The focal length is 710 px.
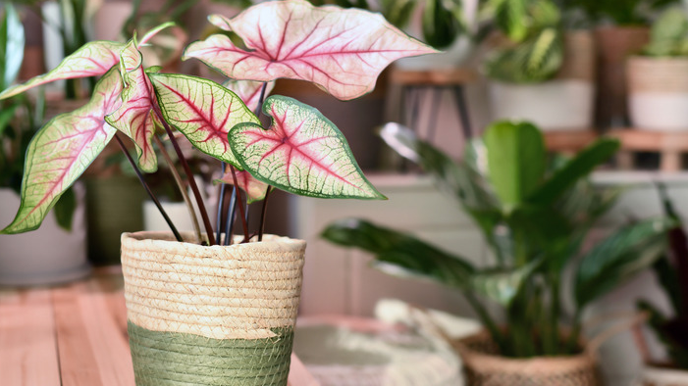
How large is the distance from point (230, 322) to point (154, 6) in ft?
4.88

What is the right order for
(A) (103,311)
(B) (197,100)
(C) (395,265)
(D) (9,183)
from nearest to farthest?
(B) (197,100) → (A) (103,311) → (D) (9,183) → (C) (395,265)

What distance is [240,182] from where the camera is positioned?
0.59 meters

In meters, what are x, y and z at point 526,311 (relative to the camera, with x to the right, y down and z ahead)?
(0.42, 0.27, 1.63)

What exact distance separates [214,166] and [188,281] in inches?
25.2

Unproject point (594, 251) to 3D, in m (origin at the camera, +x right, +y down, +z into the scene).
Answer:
(0.59, 0.14, 1.68)

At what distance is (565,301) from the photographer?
192 centimetres

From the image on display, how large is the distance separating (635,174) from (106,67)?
66.2 inches

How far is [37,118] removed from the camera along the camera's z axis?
4.27 feet

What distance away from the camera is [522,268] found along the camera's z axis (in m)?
1.39

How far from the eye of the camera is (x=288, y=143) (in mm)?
479

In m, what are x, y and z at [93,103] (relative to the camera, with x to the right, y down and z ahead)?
(-0.19, -0.07, 0.54)

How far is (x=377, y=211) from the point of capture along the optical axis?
1.77 metres

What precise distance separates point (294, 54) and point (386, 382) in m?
0.85

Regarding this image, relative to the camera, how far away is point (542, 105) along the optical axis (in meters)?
1.96

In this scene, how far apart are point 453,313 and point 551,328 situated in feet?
0.95

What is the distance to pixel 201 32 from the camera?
1925 millimetres

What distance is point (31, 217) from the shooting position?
1.63ft

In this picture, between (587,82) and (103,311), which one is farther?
(587,82)

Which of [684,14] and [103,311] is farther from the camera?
[684,14]

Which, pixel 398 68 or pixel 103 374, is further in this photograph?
pixel 398 68

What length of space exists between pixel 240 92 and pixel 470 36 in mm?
1383

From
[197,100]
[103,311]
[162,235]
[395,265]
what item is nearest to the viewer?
[197,100]
